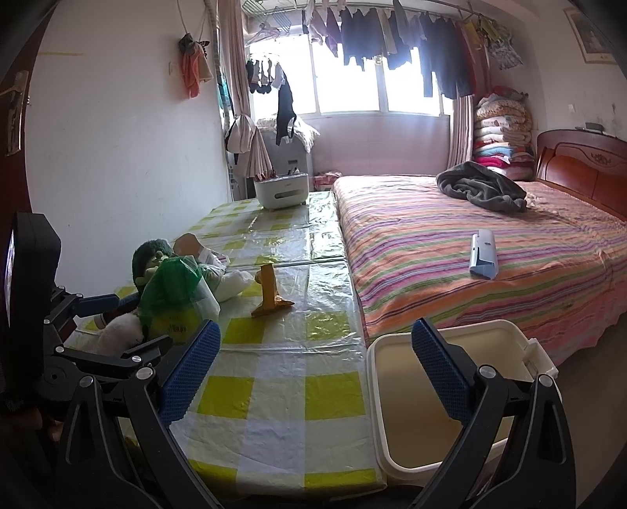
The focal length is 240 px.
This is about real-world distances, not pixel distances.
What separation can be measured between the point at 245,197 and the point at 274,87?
1023mm

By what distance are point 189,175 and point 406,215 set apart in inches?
43.28

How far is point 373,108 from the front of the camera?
237.6cm

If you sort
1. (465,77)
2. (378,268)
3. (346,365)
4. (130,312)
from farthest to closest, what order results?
(465,77), (378,268), (130,312), (346,365)

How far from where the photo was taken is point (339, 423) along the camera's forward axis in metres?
0.178

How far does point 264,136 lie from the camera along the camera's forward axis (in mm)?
1896

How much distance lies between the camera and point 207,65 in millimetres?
944

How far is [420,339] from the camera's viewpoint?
0.097m

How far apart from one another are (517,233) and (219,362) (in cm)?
74.4

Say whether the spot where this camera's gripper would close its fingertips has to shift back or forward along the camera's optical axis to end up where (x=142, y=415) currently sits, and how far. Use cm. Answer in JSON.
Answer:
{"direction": "back", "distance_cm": 8.8}

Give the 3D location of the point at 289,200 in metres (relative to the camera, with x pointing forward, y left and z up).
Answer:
(0.891, 0.099, 0.212)

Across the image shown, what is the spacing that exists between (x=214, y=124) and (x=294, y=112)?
0.722 m

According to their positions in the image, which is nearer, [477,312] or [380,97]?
[477,312]

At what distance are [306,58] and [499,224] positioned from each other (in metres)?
2.746

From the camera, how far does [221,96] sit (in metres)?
1.406

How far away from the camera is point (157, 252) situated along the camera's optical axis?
357mm

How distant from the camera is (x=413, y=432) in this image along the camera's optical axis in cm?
17.7

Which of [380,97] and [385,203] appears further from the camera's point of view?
[380,97]

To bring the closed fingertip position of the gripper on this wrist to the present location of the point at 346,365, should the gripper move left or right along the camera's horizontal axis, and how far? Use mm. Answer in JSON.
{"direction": "right", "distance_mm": 33}

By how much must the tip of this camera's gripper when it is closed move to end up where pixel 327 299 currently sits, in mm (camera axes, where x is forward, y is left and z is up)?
(232, -17, -29)

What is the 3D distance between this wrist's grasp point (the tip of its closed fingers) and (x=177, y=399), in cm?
8.4

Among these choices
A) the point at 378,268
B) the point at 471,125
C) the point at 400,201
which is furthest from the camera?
the point at 471,125

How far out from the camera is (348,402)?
0.650 feet

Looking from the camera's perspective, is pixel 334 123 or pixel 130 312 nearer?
pixel 130 312

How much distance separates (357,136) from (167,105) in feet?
6.990

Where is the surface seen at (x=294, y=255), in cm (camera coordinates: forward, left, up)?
(51.7, 4.5, 0.2)

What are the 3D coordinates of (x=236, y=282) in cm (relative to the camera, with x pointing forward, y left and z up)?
(38.1, 13.0, -4.4)
